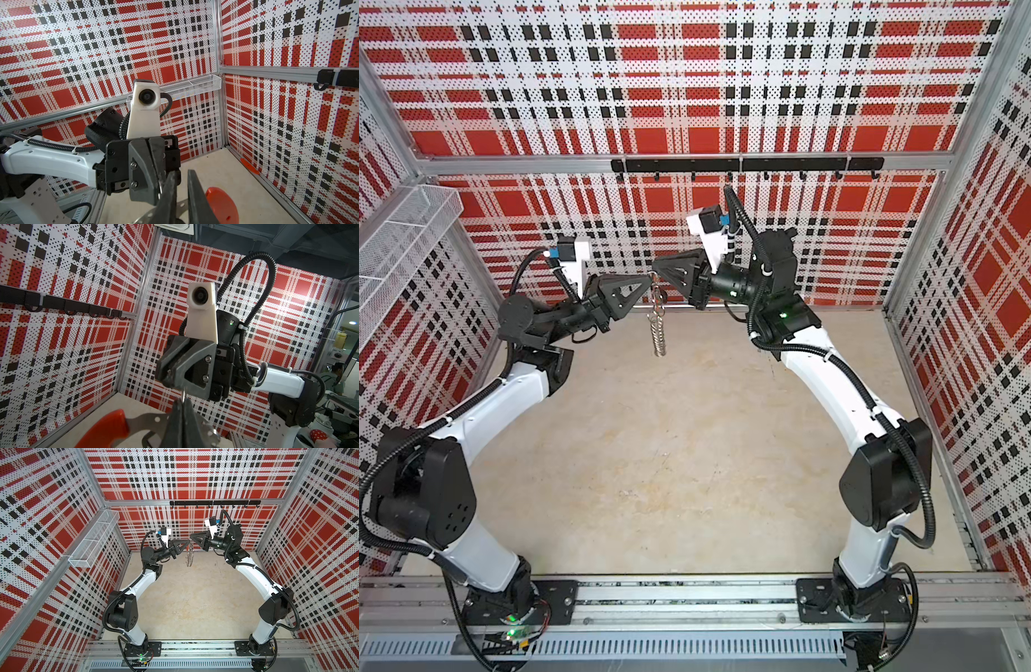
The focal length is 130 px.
<question>Can you see whether the point at (292, 434) or the point at (148, 351) is farther from the camera? Answer in a sentence.</question>
<answer>My answer is the point at (148, 351).</answer>
<question>Can you see whether the point at (77, 283) or the point at (291, 343) is farther from the camera? Answer in a sentence.</question>
<answer>My answer is the point at (291, 343).</answer>
<question>From this vantage point, how far off is the point at (134, 268)? Tell me briefly.</question>
<answer>About 65.0 cm from the camera.</answer>
<question>From where this photo was taken, how far away is the point at (256, 340)? Tell me briefly.</question>
<answer>Roughly 70.4 cm from the viewpoint.</answer>
<question>Would you say the point at (274, 283) sits under 200 cm away from the camera? Return a boolean.</question>
<answer>True</answer>
